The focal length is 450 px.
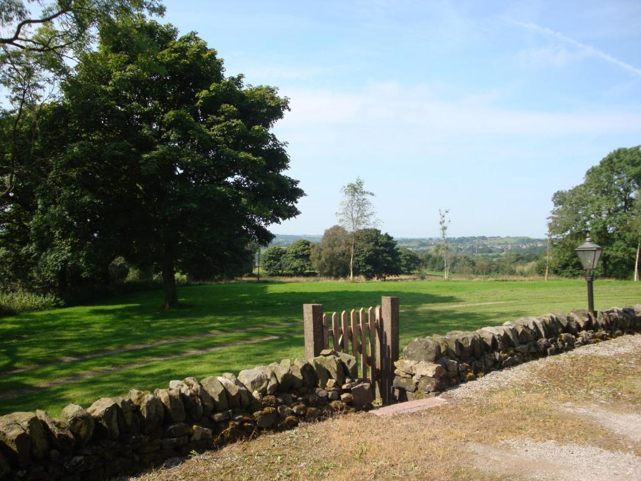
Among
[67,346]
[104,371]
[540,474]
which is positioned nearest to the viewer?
[540,474]

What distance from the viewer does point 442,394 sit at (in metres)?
6.48

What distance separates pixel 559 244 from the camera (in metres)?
53.0

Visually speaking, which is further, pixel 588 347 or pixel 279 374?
pixel 588 347

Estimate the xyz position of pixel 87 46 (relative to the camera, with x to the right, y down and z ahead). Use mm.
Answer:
(-7254, -6046, 13875)

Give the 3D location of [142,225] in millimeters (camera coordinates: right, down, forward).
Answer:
(-7112, -587, 17812)

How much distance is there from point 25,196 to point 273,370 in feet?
72.5

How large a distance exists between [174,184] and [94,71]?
15.3 feet

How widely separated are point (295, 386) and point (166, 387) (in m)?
2.99

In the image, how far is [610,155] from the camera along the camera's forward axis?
5238cm

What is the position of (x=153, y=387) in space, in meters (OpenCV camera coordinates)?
(-2.75, 2.42, 7.34)

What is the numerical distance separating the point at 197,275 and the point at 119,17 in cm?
2849

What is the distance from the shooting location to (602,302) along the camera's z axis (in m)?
18.6

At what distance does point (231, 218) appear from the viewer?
17.5 m

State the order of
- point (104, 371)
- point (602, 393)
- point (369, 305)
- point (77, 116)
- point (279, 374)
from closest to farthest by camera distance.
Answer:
point (279, 374) < point (602, 393) < point (104, 371) < point (77, 116) < point (369, 305)

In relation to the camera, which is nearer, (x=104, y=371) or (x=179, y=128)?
(x=104, y=371)

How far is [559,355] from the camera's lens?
9.05 metres

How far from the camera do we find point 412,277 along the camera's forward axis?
48.8 m

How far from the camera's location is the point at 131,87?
17.4m

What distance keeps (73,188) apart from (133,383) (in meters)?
11.2

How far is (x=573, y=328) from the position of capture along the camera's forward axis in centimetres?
989

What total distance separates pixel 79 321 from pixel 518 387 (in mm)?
15936

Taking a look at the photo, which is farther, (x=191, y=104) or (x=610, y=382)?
(x=191, y=104)
